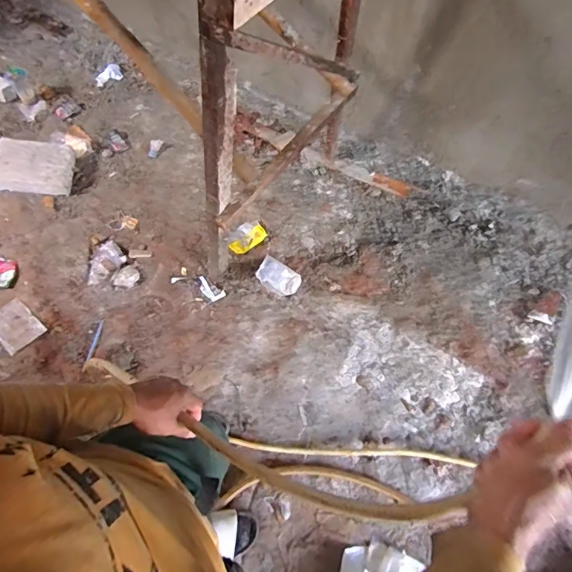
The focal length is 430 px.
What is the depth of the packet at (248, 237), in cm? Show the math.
Opposite edges: (229, 251), (264, 226)
Actual size ≈ 15.4 cm
Apparent size = sqrt((264 - 229)^2 + (251 - 226)^2) = 43 px
Depth = focal length * actual size / apparent size = 430 * 15.4 / 43 = 154.0 cm
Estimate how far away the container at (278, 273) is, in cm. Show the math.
Opposite edges: (259, 266), (297, 291)
Actual size ≈ 15.4 cm
Apparent size = sqrt((297 - 259)^2 + (291 - 266)^2) = 45 px
Depth = focal length * actual size / apparent size = 430 * 15.4 / 45 = 147.2 cm
